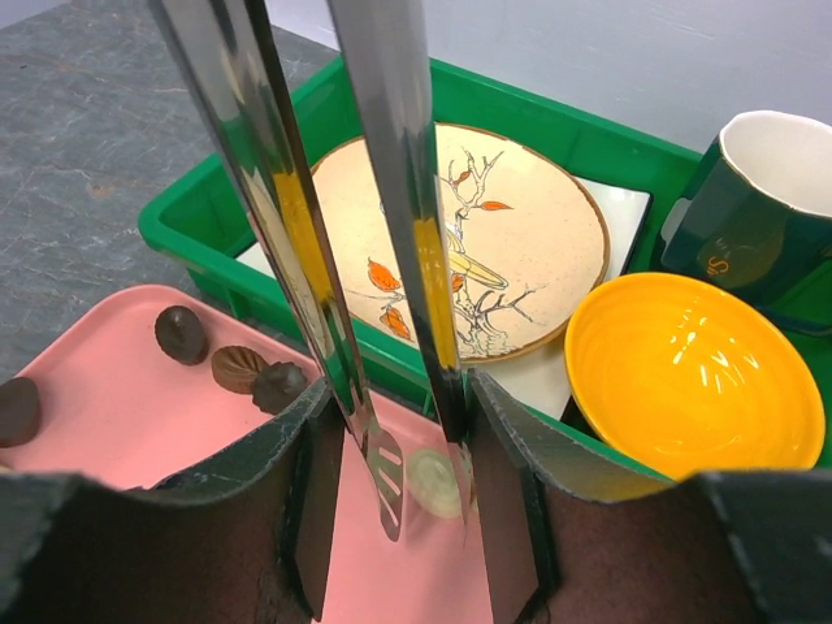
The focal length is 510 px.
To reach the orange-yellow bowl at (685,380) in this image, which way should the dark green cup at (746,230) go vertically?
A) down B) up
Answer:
A)
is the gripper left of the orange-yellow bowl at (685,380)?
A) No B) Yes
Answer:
B)
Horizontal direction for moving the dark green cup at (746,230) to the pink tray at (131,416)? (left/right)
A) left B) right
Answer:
A)
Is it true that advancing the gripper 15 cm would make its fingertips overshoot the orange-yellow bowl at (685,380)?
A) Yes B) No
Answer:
A)
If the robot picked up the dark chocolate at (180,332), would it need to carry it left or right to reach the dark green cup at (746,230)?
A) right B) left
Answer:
A)
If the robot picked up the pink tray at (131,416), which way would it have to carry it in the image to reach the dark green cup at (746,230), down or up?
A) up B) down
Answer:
A)
